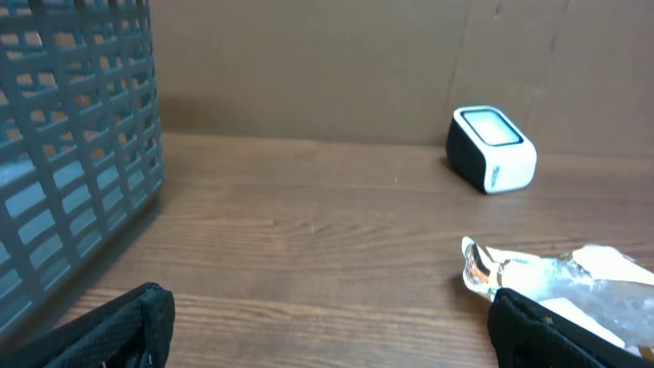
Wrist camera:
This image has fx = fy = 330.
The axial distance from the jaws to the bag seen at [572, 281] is 15.7 centimeters.
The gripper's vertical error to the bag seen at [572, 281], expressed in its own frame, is 13.6 centimeters down.
